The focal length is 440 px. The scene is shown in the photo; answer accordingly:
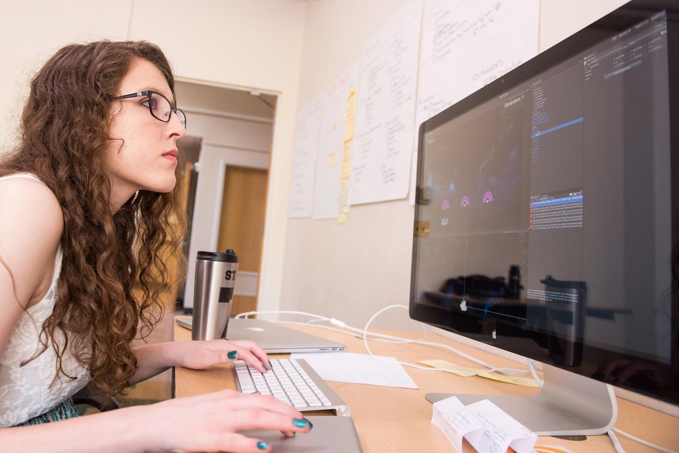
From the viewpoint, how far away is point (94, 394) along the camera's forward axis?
2.83 ft

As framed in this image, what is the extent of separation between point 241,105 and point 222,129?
1.54 feet

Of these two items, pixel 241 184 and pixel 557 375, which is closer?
pixel 557 375

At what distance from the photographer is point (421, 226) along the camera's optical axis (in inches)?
34.8

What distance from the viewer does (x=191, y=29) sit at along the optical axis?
3.08 m

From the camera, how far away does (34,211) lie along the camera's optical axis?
0.55m

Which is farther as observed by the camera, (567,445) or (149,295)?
(149,295)

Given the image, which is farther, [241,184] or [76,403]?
[241,184]

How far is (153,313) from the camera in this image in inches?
41.4

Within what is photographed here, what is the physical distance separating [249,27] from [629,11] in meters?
3.14

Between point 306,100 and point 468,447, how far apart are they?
273cm

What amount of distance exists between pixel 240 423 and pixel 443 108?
3.79 feet

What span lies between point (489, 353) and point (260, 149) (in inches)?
186

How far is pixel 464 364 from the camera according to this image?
37.5 inches

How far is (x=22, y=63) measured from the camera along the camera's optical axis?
113 inches

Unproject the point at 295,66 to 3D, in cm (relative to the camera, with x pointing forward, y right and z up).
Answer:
(328, -33, 118)

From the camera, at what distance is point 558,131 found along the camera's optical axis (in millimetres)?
535

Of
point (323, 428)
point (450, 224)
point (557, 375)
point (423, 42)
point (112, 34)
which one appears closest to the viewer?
point (323, 428)

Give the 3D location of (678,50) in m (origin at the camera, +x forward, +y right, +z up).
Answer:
(0.39, 0.30, 0.15)

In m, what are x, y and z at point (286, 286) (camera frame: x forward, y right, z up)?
(3.00, -0.36, -0.41)

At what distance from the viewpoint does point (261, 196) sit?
5.62m

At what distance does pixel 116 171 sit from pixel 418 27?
1.20 metres

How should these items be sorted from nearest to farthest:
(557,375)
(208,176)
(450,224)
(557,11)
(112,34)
(557,375)
(450,224)
(557,11)
(112,34)
(208,176)
